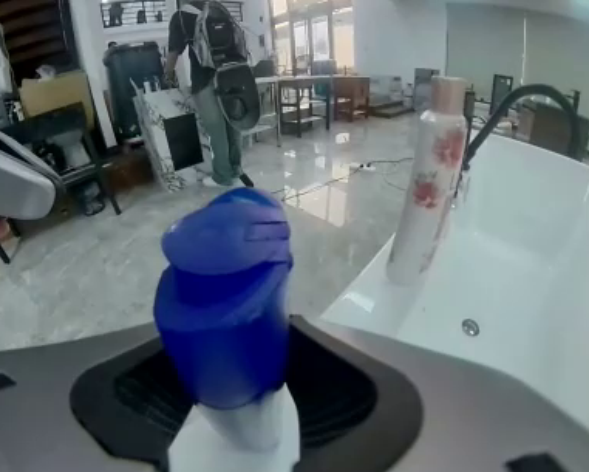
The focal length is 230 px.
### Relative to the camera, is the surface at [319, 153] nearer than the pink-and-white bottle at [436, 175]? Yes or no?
no

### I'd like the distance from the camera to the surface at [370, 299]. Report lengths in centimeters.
about 26.2cm

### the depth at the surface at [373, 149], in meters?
about 2.446m

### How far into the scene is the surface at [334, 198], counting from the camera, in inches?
about 62.6in

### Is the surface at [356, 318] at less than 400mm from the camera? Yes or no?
yes

